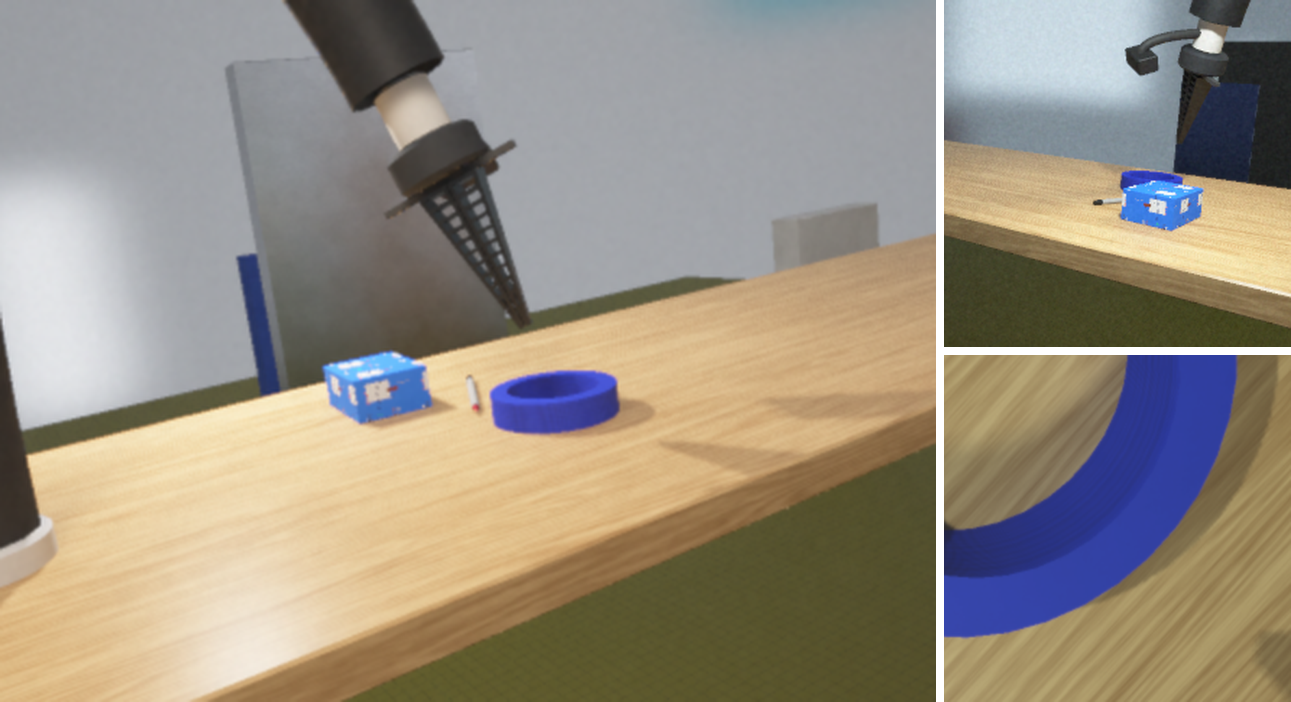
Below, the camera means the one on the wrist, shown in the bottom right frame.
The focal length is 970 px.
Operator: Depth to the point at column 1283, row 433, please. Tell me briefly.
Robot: 250 mm.
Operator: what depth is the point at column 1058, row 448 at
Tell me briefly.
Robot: Looks like 223 mm.
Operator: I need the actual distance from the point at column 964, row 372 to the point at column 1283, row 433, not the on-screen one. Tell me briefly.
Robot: roughly 89 mm
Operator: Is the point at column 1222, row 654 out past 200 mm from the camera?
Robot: Yep.
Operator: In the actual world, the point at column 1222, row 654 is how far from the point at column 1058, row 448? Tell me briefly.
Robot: approx 84 mm
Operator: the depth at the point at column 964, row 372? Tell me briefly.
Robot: I'd say 204 mm.
